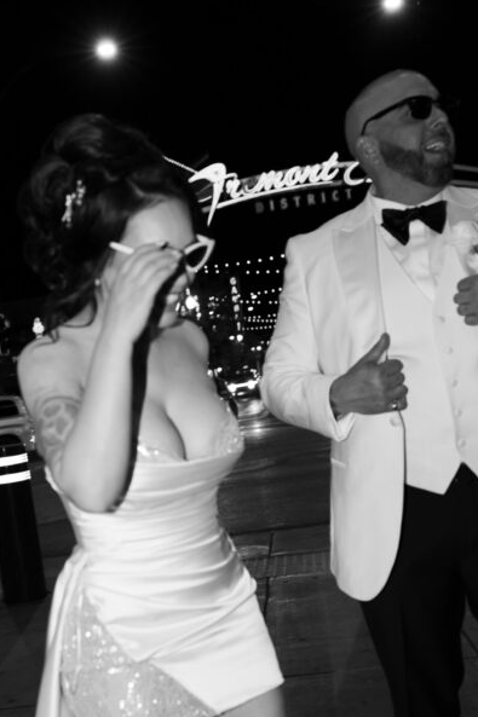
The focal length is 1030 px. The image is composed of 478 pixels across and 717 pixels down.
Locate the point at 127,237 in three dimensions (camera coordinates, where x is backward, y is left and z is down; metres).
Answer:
(-2.07, 0.22, -0.24)

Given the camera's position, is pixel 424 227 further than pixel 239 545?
No

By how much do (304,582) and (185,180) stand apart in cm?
498

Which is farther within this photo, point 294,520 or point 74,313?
point 294,520

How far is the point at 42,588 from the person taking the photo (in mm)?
7264

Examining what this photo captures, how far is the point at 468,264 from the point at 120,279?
44.6 inches

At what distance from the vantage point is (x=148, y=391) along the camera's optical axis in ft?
6.80

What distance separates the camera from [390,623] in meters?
2.74

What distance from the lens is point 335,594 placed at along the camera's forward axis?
20.7ft

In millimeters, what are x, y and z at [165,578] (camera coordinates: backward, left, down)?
(-2026, 148, 442)

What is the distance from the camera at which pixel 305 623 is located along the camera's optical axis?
5775 mm

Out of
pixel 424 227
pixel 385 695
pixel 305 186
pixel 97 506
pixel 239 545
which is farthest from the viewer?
pixel 305 186

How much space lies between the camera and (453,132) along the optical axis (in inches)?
111

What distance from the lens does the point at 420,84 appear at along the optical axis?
112 inches

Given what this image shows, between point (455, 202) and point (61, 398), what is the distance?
1.38m

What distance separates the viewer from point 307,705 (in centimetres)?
439

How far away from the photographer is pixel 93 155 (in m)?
2.08

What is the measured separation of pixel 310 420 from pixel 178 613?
2.94 feet

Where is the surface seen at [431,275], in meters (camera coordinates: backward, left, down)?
(-2.78, -0.51, -0.22)

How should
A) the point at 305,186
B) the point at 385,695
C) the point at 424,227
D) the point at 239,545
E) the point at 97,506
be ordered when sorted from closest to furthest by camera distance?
1. the point at 97,506
2. the point at 424,227
3. the point at 385,695
4. the point at 239,545
5. the point at 305,186

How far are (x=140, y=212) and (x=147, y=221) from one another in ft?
0.08

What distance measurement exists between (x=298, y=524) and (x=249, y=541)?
76 cm

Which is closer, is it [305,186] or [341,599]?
[341,599]
